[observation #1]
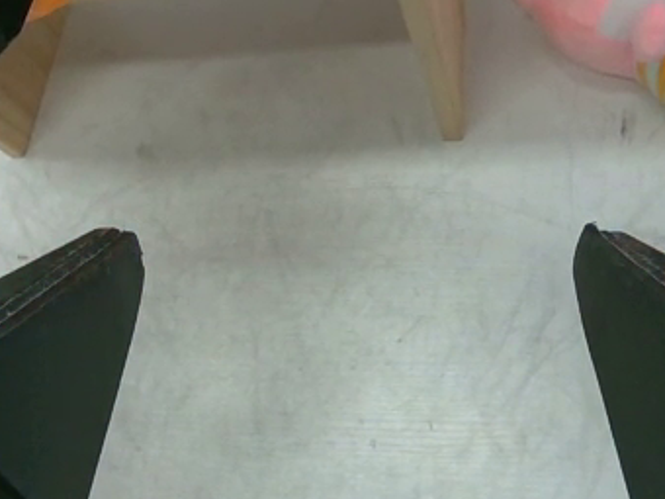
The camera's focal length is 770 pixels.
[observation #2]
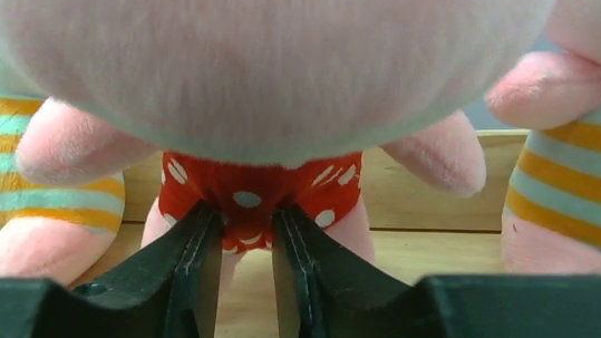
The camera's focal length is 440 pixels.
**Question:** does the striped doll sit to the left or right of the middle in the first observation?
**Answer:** right

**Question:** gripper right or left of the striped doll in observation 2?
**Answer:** left

